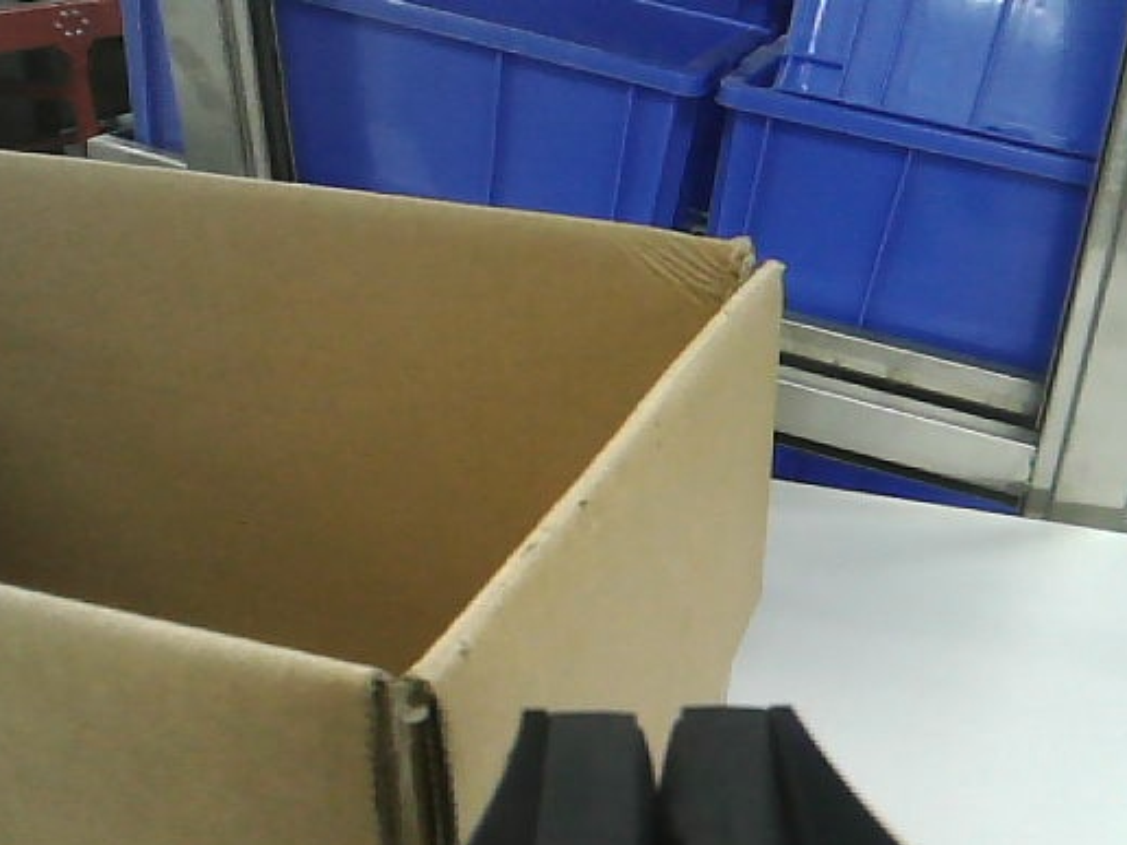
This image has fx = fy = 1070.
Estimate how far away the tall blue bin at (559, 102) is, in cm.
81.0
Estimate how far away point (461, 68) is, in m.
0.779
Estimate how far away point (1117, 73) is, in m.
0.659
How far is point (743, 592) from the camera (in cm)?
41.0
